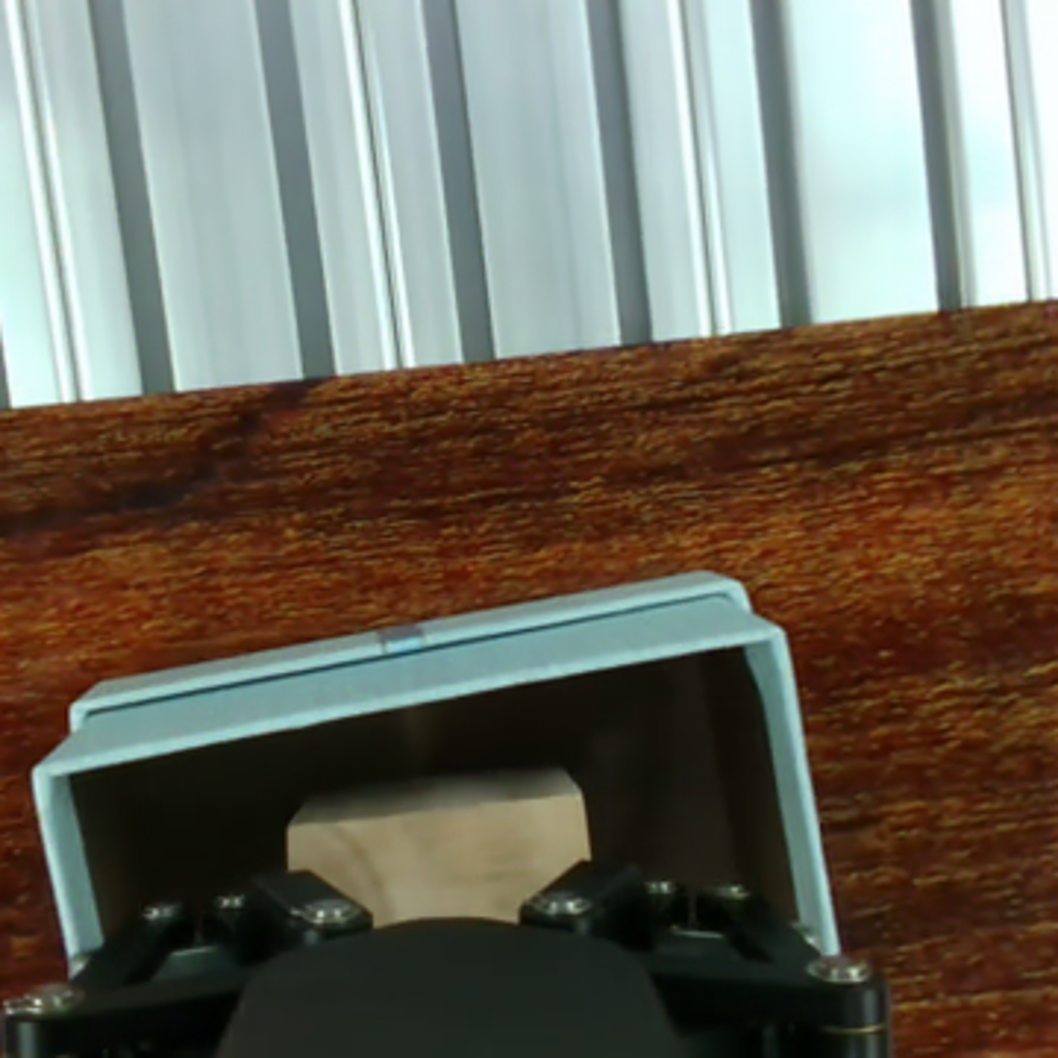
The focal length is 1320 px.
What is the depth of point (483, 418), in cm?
33.3
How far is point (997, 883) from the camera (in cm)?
34.5
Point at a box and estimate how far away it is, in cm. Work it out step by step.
Location: (342, 703)
Endpoints: (36, 771), (806, 762)
Span in the image = sqrt((806 - 36)^2 + (771 - 762)^2) = 770 px
Physical span ≈ 15.0 cm
Distance from the camera = focal length * physical span / span in the image = 1320 * 15.0 / 770 = 25.7 cm
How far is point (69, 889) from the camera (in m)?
0.255
